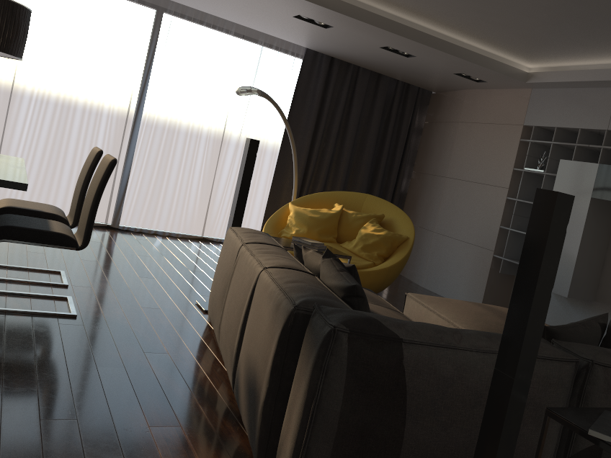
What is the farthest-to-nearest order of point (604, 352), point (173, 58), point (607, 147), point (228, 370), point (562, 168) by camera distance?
1. point (173, 58)
2. point (562, 168)
3. point (607, 147)
4. point (228, 370)
5. point (604, 352)

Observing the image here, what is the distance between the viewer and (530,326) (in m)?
1.85

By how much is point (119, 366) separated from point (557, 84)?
4.83 metres

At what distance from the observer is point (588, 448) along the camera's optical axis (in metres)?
2.40

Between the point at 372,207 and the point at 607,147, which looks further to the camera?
the point at 372,207

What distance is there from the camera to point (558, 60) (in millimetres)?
5784

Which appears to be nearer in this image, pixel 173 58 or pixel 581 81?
pixel 581 81

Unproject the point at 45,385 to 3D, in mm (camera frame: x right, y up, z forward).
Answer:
(-1111, -673, 2932)

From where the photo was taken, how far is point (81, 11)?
6690 millimetres

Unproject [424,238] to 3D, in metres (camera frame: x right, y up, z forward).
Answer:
(1.51, -0.12, 7.93)

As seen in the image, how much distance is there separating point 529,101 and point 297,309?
5.06 m

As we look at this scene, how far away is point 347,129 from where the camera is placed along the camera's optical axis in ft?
26.4

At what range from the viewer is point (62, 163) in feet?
22.8

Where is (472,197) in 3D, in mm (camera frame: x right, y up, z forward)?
(1920, 359, 7139)

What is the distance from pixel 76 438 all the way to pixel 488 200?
17.5ft

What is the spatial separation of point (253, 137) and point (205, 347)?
14.4ft

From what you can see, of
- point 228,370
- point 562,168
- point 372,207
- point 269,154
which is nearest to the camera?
point 228,370

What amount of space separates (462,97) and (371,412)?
6130mm

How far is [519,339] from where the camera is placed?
1.87 meters

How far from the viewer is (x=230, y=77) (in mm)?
7564

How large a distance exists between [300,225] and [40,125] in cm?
285

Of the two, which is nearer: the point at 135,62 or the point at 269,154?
the point at 135,62

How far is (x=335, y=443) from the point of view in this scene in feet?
7.03
